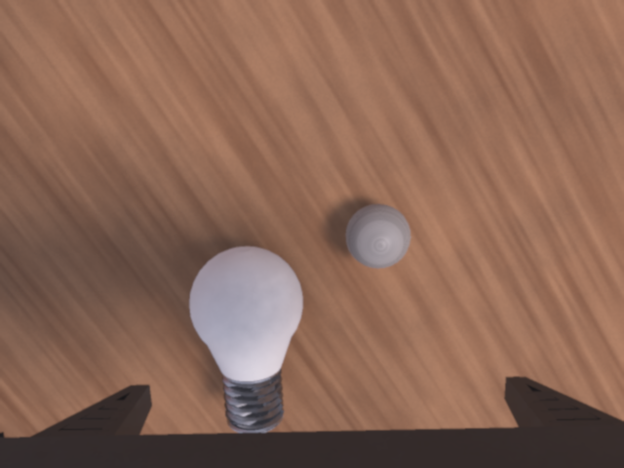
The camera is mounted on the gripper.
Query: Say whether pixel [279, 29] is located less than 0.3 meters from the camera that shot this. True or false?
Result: True
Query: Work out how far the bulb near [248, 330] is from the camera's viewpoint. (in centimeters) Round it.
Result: 21 centimeters
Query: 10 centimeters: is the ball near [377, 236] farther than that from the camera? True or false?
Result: True
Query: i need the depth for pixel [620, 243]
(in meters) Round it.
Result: 0.24 meters
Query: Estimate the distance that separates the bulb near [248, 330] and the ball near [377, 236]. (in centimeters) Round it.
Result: 6 centimeters
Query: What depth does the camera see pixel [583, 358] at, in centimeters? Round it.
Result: 26 centimeters
